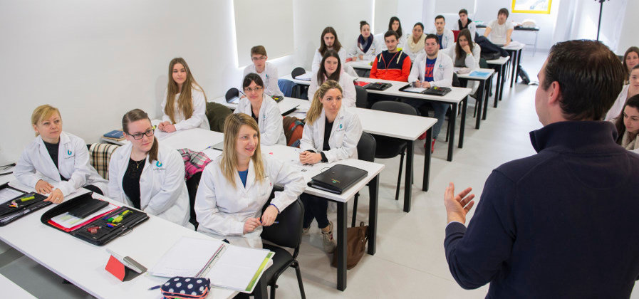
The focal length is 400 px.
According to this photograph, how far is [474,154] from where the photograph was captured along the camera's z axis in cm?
517

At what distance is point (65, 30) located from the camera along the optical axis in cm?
367

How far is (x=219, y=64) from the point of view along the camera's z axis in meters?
5.35

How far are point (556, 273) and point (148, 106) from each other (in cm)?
438

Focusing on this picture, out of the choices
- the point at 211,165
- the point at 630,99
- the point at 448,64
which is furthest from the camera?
the point at 448,64

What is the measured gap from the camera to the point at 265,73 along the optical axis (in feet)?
17.4

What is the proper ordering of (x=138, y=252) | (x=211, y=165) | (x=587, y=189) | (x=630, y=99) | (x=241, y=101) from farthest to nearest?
(x=241, y=101) → (x=630, y=99) → (x=211, y=165) → (x=138, y=252) → (x=587, y=189)

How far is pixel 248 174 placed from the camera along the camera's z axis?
8.09 ft

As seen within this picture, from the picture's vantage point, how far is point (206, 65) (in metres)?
5.16

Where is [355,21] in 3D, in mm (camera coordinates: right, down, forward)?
(774, -2794, 8773)

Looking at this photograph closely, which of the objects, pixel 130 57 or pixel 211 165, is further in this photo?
pixel 130 57

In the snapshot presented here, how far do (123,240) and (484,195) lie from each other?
184 centimetres

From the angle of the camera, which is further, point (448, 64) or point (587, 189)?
point (448, 64)

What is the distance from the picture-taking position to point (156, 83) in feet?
14.9

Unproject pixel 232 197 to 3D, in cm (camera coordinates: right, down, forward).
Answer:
(-52, 29, 243)

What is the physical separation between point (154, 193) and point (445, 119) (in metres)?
5.00

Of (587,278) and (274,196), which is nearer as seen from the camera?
(587,278)

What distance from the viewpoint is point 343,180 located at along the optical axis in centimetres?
271

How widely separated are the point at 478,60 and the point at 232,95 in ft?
12.8

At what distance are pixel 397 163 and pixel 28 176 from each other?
12.1 feet

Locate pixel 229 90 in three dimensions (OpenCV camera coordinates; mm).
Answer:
(-1172, -776, 5270)

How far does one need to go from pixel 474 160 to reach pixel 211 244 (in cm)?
388

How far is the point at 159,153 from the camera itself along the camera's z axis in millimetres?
2707
